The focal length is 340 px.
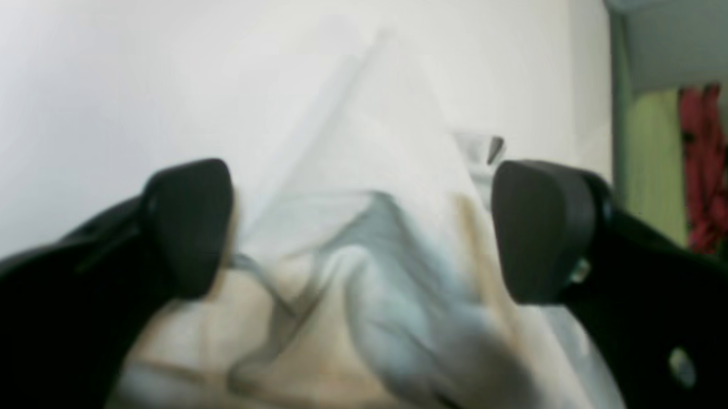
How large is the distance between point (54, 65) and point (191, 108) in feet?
0.126

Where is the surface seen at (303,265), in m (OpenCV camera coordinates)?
(-0.026, 0.026, 0.146)

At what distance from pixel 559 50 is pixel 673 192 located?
16.67 inches

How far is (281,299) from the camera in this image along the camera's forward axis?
0.141 metres

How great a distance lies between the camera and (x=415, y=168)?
18.3cm

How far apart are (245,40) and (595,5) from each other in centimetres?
39.4

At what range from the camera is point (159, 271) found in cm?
7.1

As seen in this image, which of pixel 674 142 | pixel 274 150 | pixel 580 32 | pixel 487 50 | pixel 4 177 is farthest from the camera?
pixel 674 142

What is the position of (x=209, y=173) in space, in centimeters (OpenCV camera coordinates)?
(-3.9, -0.8, 8.5)

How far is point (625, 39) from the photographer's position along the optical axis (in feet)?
1.337

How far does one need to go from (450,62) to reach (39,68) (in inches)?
7.50

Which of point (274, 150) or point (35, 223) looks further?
point (274, 150)

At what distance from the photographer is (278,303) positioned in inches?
5.53

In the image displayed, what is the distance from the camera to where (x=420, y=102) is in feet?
0.624

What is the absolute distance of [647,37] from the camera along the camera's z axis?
1.289 ft

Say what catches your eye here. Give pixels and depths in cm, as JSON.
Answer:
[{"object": "table", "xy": [84, 67], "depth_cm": 10.5}]

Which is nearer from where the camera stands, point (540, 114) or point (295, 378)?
point (295, 378)

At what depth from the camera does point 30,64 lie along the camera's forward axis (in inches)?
3.83
